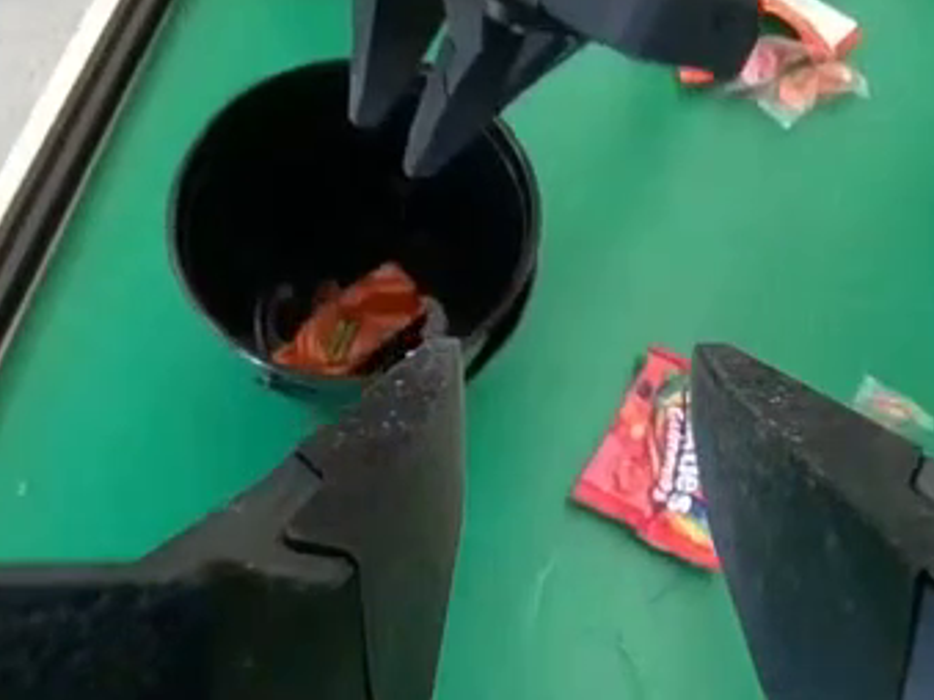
- Were the black cup dragged directly away from the gripper, would it drift left or right in this view?
- left
- If you push the black cup sideways from its right side, as seen from the camera, does it move away from the gripper or toward the gripper?
- away from the gripper
